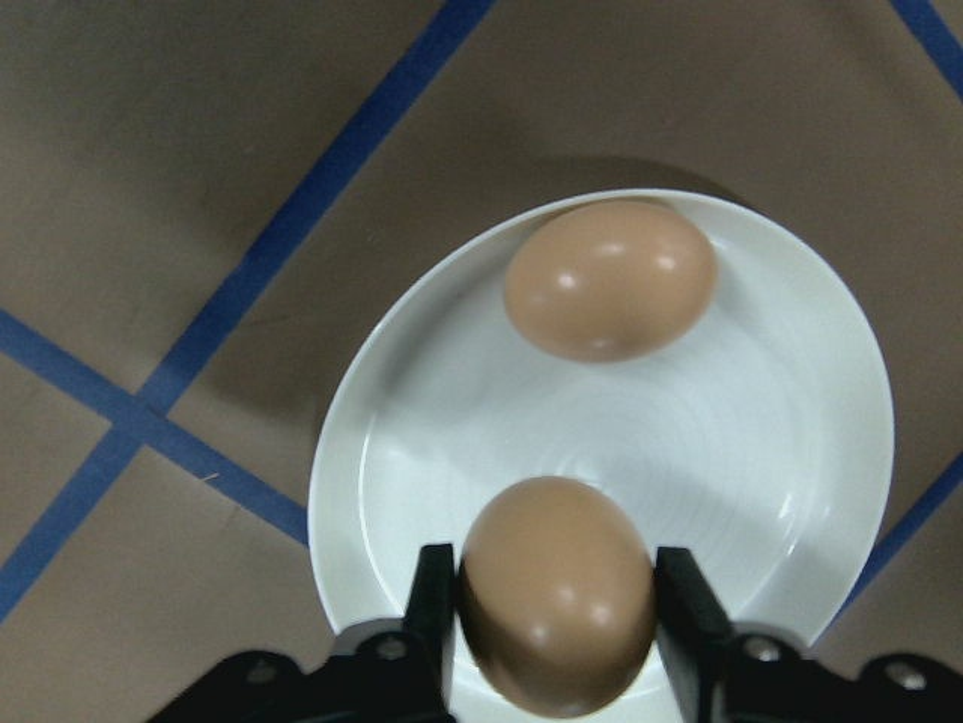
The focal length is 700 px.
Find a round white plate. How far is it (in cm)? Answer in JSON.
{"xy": [844, 454], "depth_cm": 23.4}
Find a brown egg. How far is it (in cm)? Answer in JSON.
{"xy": [558, 595], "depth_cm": 13.0}
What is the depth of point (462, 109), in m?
0.20
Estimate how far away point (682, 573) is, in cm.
13.7
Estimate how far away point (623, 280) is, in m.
0.18
